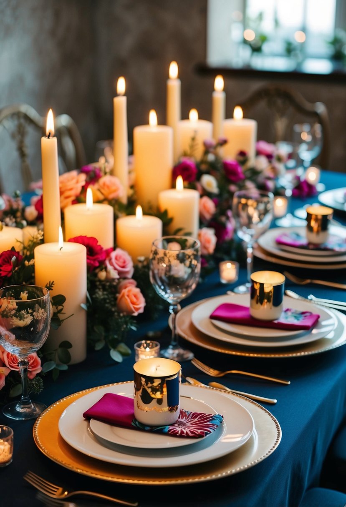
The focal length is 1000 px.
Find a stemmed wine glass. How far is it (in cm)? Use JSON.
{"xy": [175, 280], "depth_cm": 162.1}
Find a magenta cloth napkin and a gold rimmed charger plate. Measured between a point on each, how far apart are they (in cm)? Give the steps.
Magenta cloth napkin: at (127, 420), depth ≈ 137.1 cm
Gold rimmed charger plate: at (157, 475), depth ≈ 130.3 cm
Offset in the image plane ≈ 7.4 cm
Depth offset = 137.1 - 130.3 = 6.8 cm
Distance = sqrt(offset in the image plane^2 + depth offset^2) = sqrt(7.4^2 + 6.8^2) = 10.0 cm
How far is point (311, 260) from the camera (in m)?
2.11
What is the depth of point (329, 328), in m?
1.71
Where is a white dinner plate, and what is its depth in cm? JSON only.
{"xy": [159, 457], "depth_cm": 131.7}
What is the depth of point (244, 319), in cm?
172.4
